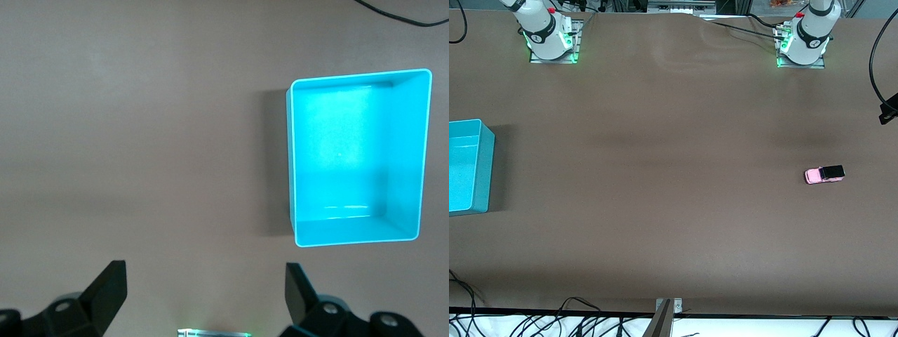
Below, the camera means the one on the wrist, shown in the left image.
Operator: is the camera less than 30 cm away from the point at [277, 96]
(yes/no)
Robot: No
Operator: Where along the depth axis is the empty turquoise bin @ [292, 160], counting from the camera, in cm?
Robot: Roughly 53.2 cm
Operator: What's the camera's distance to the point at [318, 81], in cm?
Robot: Roughly 48.0 cm
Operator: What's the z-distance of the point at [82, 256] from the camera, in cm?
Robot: Roughly 66.3 cm
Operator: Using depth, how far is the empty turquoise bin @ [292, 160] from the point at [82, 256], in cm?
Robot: Roughly 55.1 cm
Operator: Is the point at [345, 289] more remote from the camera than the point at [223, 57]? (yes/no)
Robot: Yes
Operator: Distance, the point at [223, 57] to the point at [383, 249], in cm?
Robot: Roughly 56.6 cm
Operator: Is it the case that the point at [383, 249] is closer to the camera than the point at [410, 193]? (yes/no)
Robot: No
